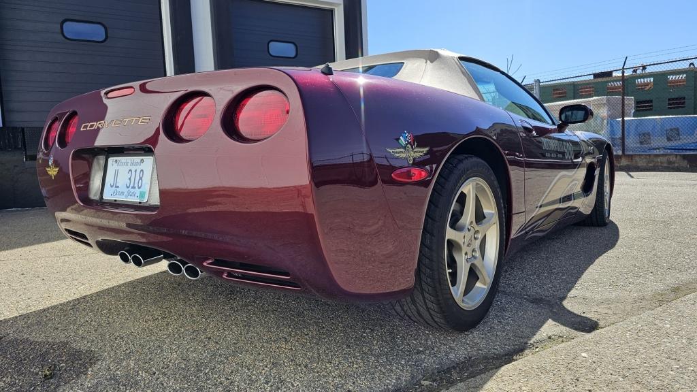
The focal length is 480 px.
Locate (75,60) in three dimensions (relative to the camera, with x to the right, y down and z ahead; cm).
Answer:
(-364, -181, 646)

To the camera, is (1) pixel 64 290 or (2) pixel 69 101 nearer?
(2) pixel 69 101

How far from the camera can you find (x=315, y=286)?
142 cm

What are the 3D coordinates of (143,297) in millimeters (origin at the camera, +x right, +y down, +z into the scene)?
(-1000, 496, 2355)

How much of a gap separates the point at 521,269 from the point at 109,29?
6327 millimetres

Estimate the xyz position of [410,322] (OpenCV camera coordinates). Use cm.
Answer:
(25, 52, 198)

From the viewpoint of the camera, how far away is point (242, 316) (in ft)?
6.73

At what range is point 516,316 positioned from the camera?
80.0 inches

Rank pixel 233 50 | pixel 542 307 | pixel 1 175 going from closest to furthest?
pixel 542 307 < pixel 1 175 < pixel 233 50

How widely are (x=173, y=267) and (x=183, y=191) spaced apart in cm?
36

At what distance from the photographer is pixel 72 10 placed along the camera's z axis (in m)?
6.36

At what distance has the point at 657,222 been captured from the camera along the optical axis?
4.07m

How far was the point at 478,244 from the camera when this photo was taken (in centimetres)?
200

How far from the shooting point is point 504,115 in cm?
227

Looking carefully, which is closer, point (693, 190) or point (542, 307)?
point (542, 307)

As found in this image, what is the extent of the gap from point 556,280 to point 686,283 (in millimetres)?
611

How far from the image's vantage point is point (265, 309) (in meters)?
2.13

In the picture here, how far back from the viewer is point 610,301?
220 cm

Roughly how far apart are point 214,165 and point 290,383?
0.72 metres

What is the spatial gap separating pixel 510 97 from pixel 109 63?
231 inches

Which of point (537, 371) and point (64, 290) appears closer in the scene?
point (537, 371)

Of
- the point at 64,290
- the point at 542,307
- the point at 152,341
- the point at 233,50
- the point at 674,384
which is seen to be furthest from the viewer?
the point at 233,50

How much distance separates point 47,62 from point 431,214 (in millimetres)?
6540
